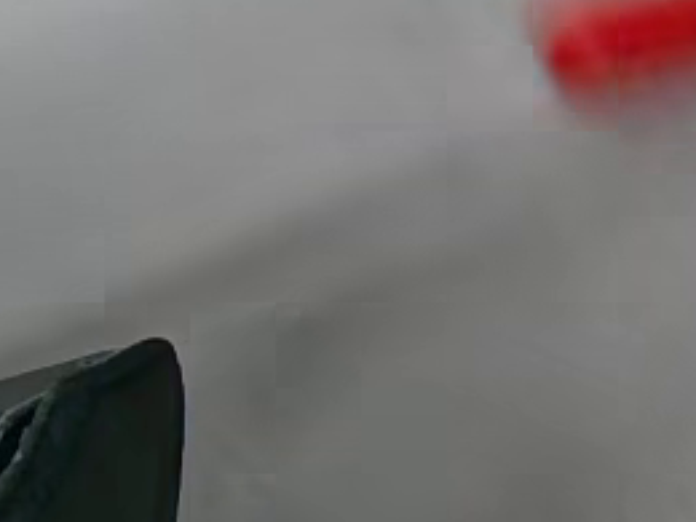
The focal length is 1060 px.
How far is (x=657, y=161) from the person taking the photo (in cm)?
14.4

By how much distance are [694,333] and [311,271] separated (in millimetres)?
48

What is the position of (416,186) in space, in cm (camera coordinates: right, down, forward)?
(1.0, -1.0, 14.6)

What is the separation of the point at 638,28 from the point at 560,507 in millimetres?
78

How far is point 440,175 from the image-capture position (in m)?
0.147

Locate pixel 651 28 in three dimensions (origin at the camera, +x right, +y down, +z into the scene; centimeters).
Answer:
(4.5, -3.5, 15.4)

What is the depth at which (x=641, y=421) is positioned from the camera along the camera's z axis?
0.374 feet

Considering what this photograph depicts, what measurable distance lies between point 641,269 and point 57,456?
81mm

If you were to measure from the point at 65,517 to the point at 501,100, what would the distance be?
10.3 centimetres

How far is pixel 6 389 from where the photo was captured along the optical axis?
8.0 centimetres

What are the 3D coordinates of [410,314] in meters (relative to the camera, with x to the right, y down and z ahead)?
(0.008, 0.007, 0.128)

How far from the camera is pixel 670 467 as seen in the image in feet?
0.360

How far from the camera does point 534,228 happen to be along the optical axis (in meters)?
0.137

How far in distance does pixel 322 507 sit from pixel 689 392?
4.3cm

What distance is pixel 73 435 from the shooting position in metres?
0.076

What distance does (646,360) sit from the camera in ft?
0.393

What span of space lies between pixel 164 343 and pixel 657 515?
0.052 metres

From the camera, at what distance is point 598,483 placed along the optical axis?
0.110 m
